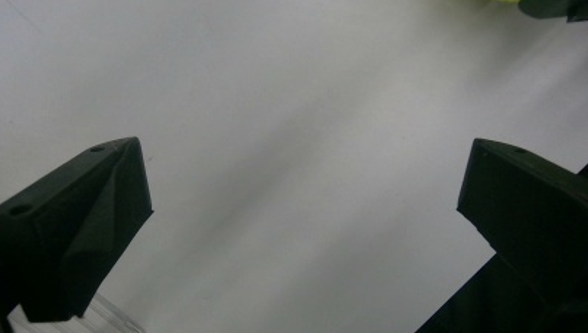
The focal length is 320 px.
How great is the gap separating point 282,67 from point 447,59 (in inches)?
3.92

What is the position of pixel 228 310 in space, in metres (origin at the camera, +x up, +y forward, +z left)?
(-0.086, 0.189, 0.039)

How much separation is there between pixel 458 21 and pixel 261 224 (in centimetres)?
16.8

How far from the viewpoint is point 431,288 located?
205 millimetres

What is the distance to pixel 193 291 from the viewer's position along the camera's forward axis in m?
0.18

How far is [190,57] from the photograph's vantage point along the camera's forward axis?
0.560 feet

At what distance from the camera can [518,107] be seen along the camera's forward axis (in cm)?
20.0

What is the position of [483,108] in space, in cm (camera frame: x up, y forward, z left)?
(3.6, 19.7, -11.8)

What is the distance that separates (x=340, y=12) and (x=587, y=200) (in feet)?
0.51

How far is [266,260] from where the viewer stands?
0.19 meters

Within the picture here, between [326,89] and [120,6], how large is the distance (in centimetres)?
11.7

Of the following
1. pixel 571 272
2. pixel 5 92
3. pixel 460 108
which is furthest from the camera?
pixel 460 108

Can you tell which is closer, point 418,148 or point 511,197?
point 511,197

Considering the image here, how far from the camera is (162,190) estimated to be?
0.578 ft

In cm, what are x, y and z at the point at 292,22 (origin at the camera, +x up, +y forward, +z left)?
(8.0, 17.6, 0.1)

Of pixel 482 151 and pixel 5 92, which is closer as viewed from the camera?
pixel 482 151

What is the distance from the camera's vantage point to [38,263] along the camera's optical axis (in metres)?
0.05

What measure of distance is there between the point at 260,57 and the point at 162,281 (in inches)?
5.49

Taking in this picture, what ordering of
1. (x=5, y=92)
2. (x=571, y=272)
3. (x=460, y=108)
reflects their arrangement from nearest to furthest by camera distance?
1. (x=571, y=272)
2. (x=5, y=92)
3. (x=460, y=108)

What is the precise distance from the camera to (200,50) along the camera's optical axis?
0.561 ft

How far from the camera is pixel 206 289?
186 mm

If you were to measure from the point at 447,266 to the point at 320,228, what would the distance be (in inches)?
3.51
